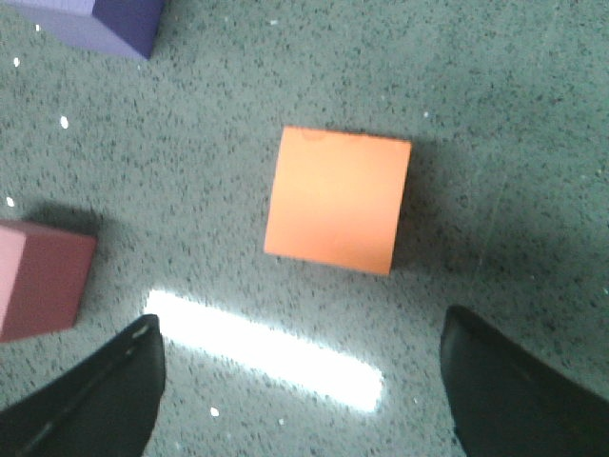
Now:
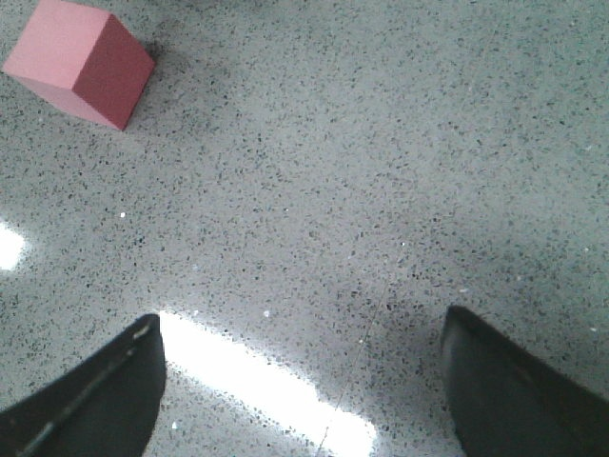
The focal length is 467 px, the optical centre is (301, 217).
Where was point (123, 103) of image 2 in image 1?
[65, 308]
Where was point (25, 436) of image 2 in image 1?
on the gripper
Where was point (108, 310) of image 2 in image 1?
out of view
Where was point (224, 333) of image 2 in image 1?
out of view
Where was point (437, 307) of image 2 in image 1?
out of view
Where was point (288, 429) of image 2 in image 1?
out of view
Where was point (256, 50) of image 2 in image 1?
[217, 218]
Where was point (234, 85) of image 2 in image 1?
[197, 265]
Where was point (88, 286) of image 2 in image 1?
out of view
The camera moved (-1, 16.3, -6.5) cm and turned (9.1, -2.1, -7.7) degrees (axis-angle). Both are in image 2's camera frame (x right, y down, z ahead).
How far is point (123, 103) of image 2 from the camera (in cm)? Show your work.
Match in image 1: (65, 308)
Lens distortion: small
Without the rotation = (65, 308) rotated by (-9.1, 2.1, 7.7) degrees = (62, 353)
Disparity in y = 353 - 103 = 250 px
Pixels from centre = 353 - 217 = 136 px
Depth = (focal length * move down - pixels from centre * move ahead) / disparity = (467 * 16.3 - 136 * (-6.5)) / 250 = (7612.1 - (-884)) / 250 = 8496.1 / 250 = 34.0 cm
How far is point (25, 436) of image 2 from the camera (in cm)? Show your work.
Match in image 1: it moves with the camera, so can't triangulate
Depth ≈ 6.7 cm
